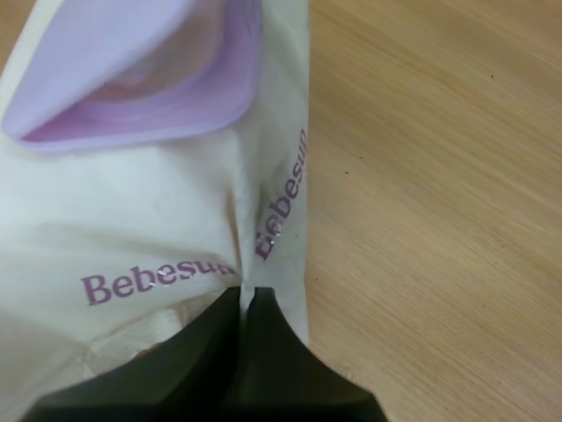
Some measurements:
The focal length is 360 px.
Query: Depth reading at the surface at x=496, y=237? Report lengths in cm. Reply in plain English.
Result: It's 21 cm away.
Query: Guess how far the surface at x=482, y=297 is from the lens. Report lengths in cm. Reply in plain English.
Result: About 19 cm.
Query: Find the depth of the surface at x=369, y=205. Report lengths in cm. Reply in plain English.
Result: Around 20 cm.
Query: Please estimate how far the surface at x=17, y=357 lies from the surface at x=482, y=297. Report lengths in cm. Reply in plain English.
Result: Around 21 cm, point to point.
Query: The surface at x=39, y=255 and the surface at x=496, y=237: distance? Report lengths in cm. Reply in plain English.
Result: Around 22 cm, point to point.
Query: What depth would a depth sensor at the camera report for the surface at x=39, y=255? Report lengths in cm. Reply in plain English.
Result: Maybe 11 cm.
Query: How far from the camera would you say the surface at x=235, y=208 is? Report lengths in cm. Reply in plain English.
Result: Depth: 11 cm.
